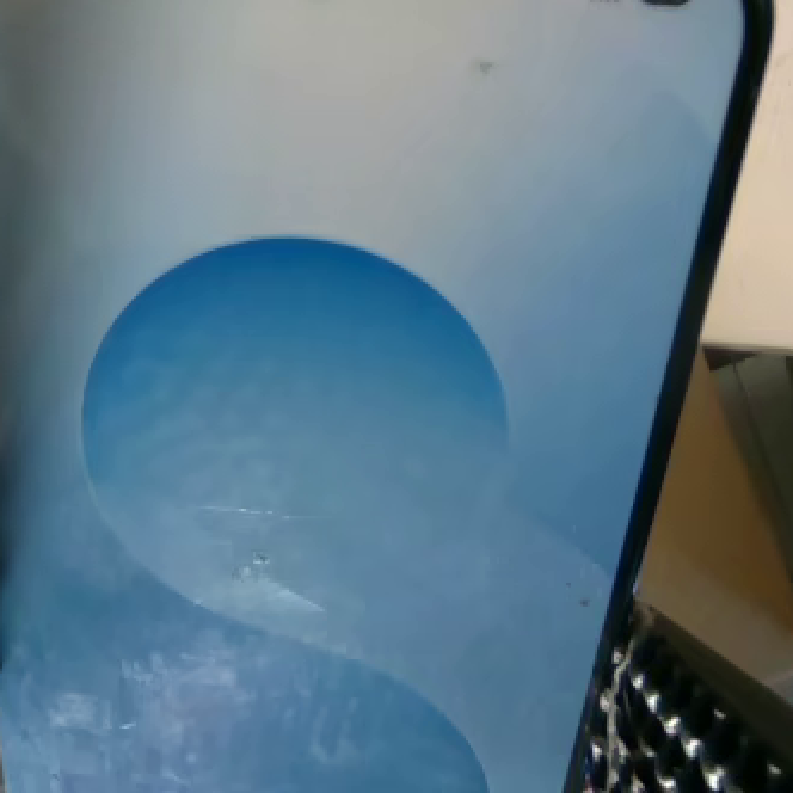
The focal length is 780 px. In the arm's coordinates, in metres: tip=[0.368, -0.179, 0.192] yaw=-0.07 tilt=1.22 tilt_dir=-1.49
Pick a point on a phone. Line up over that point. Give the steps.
Phone: pixel (323, 170)
Where the gripper would land: (287, 638)
Offset right in the picture ≈ 0.025 m
Offset up in the picture ≈ 0.017 m
Picture right, in the arm's axes = (cos(yaw), sin(yaw)) = (cos(-0.07), sin(-0.07)) = (0.998, -0.070)
Picture up, in the arm's axes = (-sin(yaw), cos(yaw)) = (0.070, 0.998)
Move = offset right × picture right + offset up × picture up = 0.025 × (0.998, -0.070) + 0.017 × (0.070, 0.998) = (0.026, 0.015) m
Goal = tip + move = (0.368, -0.179) + (0.026, 0.015) = (0.394, -0.164) m
Length of the move = √(0.026² + 0.015²) = 0.030 m
Lined up already (within 0.02 m)? 0.030 ≥ 0.02, so no
